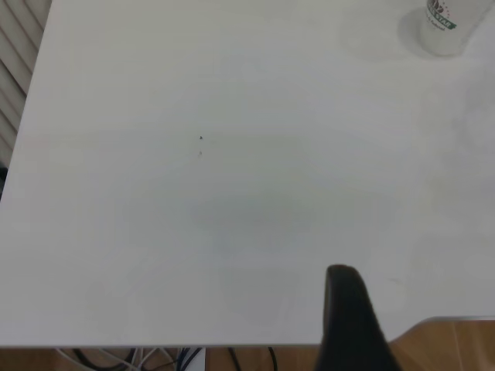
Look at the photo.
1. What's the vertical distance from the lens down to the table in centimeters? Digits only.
49
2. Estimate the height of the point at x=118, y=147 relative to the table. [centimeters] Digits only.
0
